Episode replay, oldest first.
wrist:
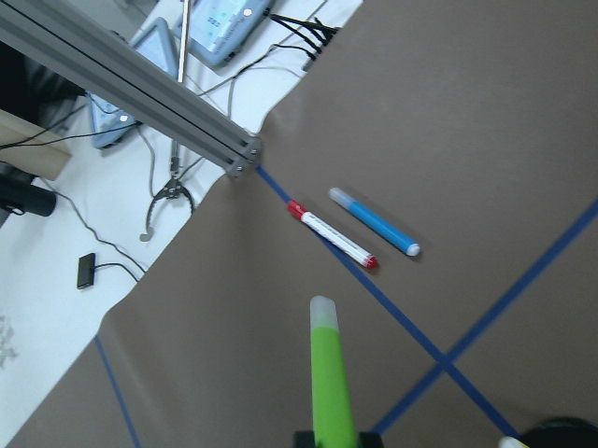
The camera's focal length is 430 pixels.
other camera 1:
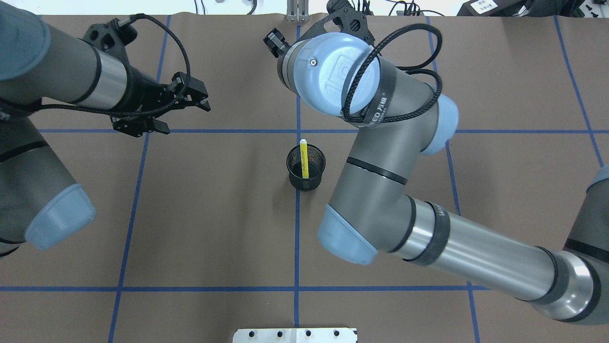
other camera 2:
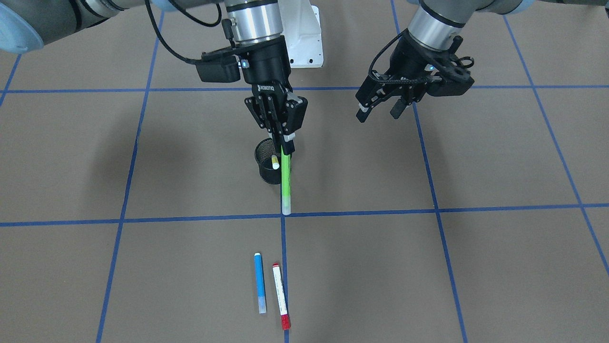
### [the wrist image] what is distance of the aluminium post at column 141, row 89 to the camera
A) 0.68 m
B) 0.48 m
B)

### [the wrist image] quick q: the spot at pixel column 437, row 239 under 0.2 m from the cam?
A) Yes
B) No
B)

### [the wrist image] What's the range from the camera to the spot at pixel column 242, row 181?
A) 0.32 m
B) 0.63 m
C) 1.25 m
B)

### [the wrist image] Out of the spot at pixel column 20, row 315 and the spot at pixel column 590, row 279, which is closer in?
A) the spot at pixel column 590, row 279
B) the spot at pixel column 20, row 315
A)

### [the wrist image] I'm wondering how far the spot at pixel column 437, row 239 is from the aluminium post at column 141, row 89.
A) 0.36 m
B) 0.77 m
A)

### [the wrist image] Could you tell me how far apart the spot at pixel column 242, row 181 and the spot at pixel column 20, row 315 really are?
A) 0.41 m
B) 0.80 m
B)

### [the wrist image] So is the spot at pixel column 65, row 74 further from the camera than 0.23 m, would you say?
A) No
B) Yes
B)

